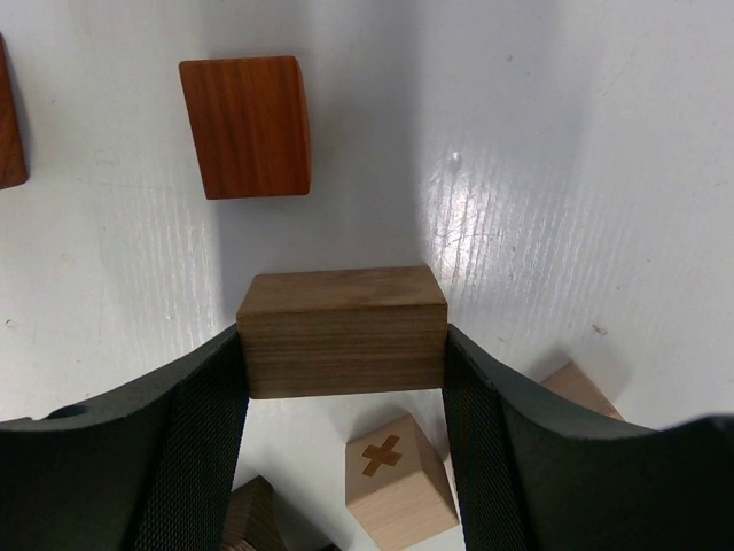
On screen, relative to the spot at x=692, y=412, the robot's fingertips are higher.
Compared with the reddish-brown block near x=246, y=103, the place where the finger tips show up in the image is lower.
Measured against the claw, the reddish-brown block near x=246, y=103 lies left.
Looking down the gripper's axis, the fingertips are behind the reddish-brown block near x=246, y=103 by 2.7cm.
